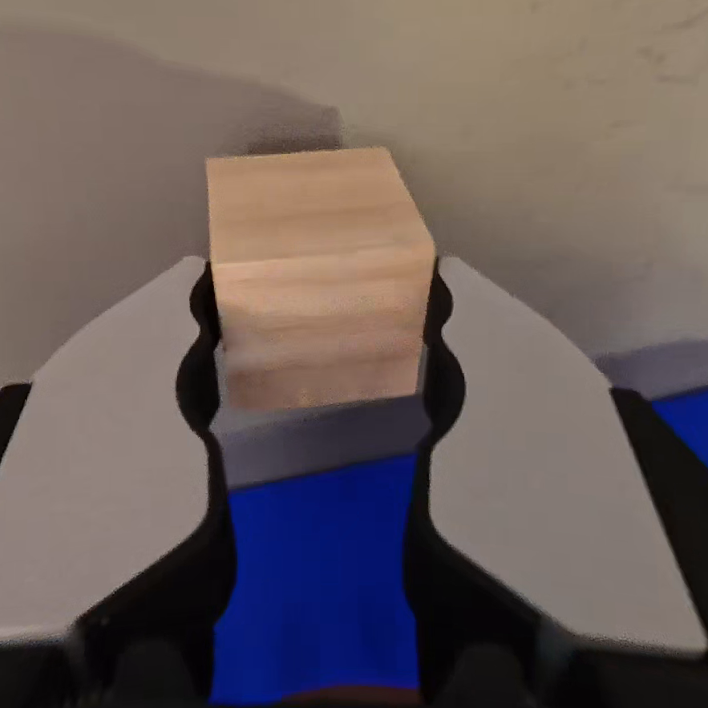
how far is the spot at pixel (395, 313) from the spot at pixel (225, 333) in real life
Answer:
0.032 m
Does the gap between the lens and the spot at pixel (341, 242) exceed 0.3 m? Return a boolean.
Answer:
False
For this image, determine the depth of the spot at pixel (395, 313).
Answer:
0.124 m
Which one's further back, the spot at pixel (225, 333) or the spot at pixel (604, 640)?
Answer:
The spot at pixel (225, 333)
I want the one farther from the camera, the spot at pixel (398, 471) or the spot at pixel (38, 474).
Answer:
The spot at pixel (398, 471)
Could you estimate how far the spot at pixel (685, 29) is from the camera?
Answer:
0.156 m
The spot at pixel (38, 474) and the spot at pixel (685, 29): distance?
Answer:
0.170 m
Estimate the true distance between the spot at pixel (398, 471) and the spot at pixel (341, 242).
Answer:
0.133 m
